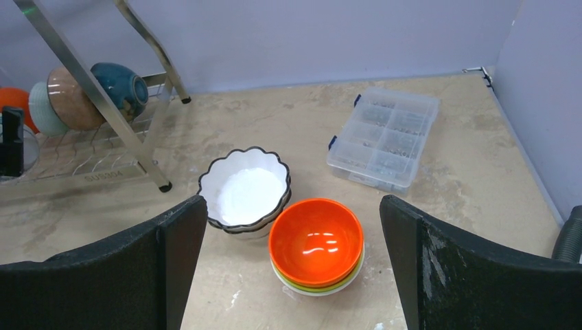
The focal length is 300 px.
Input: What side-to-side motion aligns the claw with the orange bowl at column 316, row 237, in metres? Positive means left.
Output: -0.027
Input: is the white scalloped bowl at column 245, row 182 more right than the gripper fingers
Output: no
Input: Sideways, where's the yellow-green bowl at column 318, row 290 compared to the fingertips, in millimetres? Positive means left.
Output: -25
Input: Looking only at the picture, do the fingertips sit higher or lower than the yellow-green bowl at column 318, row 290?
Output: higher
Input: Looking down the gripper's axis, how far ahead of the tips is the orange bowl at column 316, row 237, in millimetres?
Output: 92
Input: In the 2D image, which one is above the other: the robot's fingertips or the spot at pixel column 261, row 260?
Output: the robot's fingertips
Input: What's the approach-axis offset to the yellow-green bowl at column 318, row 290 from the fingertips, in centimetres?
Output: 2.0
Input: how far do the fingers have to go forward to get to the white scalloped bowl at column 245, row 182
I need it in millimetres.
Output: 205
